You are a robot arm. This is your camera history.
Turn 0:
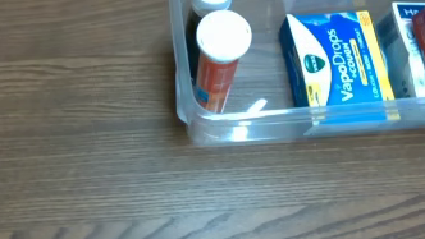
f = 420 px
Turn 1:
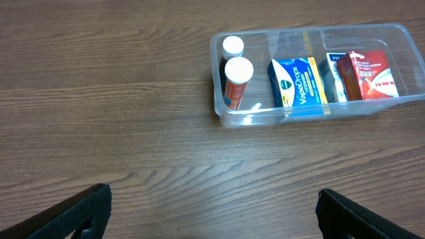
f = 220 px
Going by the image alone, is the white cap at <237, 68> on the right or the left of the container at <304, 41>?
left
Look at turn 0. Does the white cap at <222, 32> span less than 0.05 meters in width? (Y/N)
Y.
